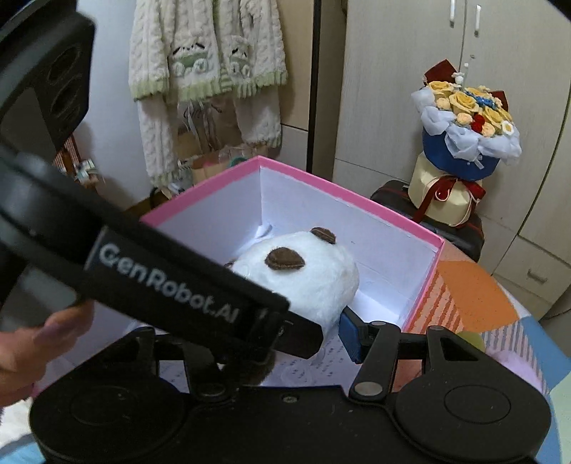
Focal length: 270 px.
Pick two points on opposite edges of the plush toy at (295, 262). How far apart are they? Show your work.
Real size ≈ 5.5 cm
Edge pixels: (265, 238), (349, 304)
Size in the image = √((349 - 265)² + (304 - 238)²) = 107 px
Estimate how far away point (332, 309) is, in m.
0.124
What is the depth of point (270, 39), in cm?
70.1
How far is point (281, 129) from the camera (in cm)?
108.1
